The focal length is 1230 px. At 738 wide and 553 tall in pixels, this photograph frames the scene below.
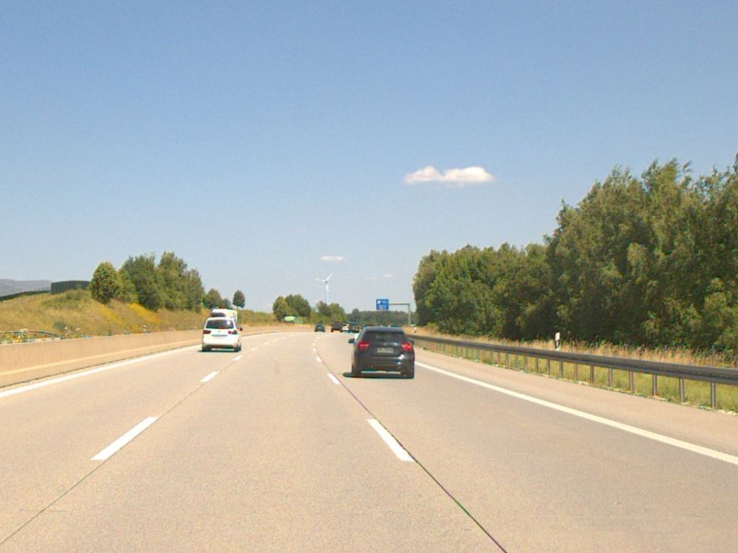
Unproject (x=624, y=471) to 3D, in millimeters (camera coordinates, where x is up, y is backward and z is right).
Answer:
(-1954, -13008, 2684)

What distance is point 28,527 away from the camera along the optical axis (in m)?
8.83

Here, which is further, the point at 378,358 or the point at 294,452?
the point at 378,358

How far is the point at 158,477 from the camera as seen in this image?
11862mm

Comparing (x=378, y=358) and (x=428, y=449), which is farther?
(x=378, y=358)

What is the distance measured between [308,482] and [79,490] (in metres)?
2.16

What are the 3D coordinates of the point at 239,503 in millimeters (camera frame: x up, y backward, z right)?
(-1819, -10287, -1099)

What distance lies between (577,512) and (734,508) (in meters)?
1.40

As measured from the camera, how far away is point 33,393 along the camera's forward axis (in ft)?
81.2

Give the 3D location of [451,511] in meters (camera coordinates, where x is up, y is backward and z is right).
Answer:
(-1.83, -10.05, 0.67)

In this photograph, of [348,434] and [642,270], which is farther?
[642,270]

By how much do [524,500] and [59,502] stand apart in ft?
13.0

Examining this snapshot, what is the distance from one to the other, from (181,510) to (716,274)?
2368 inches

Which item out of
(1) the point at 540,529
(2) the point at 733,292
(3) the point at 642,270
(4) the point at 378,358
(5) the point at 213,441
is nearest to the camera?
(1) the point at 540,529

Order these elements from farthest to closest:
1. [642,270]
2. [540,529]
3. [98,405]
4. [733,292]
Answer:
[642,270]
[733,292]
[98,405]
[540,529]

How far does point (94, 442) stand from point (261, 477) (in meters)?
3.82

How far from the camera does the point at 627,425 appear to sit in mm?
19202

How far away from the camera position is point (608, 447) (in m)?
15.5

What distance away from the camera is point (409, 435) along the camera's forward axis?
55.1 feet

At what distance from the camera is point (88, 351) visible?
39.3 meters

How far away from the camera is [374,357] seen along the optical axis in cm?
3383

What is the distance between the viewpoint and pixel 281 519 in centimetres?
946

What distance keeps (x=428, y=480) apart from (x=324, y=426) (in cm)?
595
